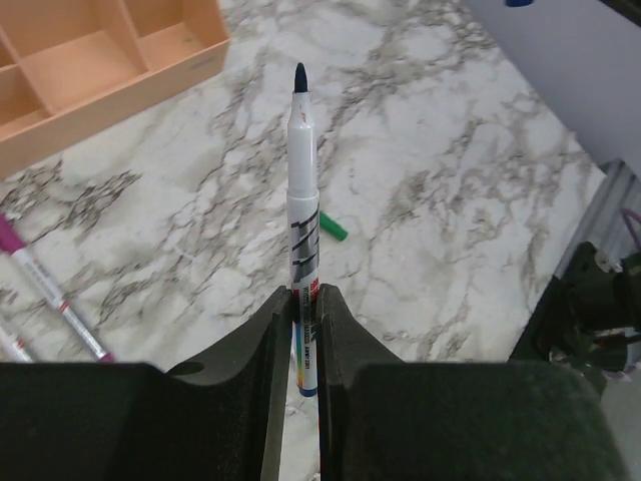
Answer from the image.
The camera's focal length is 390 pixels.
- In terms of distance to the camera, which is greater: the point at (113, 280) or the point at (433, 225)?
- The point at (433, 225).
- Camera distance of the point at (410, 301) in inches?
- 15.5 inches.
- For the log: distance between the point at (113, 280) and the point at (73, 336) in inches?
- 1.8 inches.
